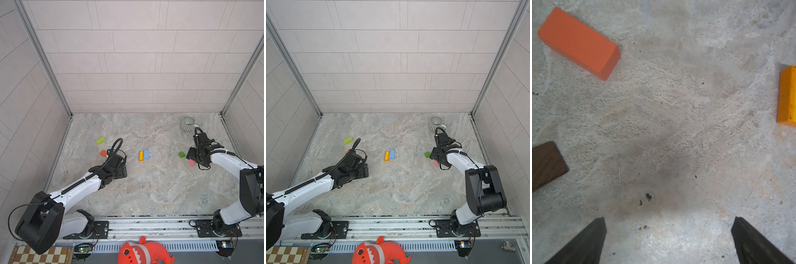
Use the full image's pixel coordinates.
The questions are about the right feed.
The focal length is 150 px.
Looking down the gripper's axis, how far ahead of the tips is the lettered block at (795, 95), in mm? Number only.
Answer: 94
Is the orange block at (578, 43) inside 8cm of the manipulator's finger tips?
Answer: no
